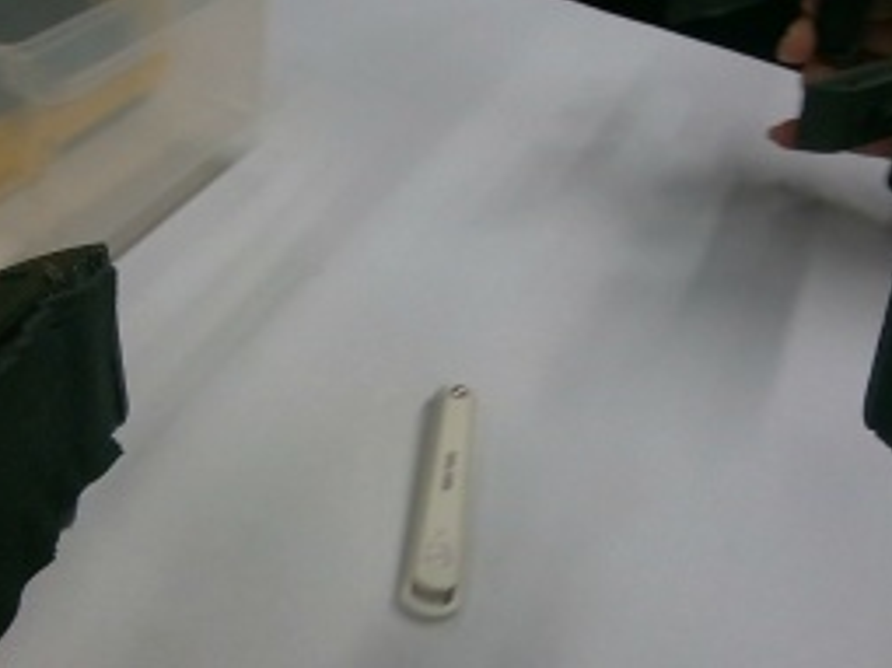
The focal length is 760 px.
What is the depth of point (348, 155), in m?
0.34
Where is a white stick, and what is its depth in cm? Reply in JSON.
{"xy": [442, 505], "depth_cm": 21.6}
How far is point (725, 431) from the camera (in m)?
0.26
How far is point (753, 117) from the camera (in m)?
0.41
